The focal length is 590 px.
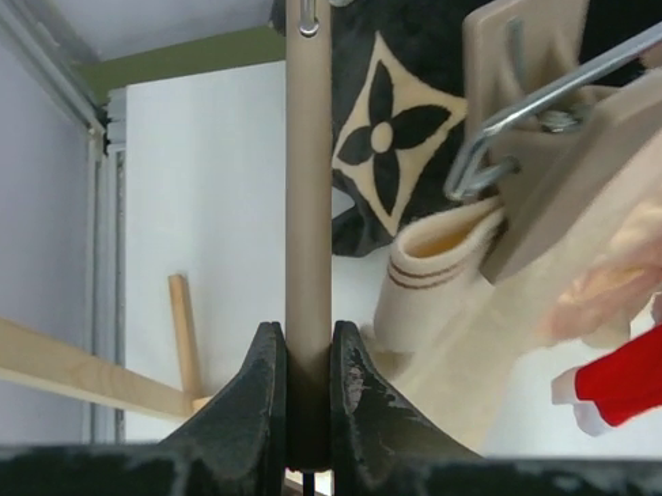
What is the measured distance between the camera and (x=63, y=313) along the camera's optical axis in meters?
0.61

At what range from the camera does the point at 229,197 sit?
634 mm

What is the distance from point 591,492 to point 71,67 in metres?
0.73

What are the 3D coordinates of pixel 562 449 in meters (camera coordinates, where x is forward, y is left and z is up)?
(0.520, -0.205, -0.178)

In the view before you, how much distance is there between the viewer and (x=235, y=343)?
57.7cm

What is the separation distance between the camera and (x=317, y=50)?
0.12 metres

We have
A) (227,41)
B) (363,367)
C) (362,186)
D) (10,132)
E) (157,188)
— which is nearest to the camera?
(363,367)

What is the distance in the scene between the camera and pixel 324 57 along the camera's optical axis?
0.13 m

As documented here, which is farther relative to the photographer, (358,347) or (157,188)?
(157,188)

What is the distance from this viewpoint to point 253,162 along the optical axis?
64.7cm

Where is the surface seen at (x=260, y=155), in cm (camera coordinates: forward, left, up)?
(64.9, 7.8, 10.2)

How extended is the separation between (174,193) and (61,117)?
6.46 inches

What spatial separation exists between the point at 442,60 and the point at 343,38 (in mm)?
109

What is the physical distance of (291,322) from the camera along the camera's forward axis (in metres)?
0.12

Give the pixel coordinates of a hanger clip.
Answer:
(537,161)

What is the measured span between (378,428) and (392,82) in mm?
424

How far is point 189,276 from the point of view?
1.989 feet

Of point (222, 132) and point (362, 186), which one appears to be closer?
point (362, 186)
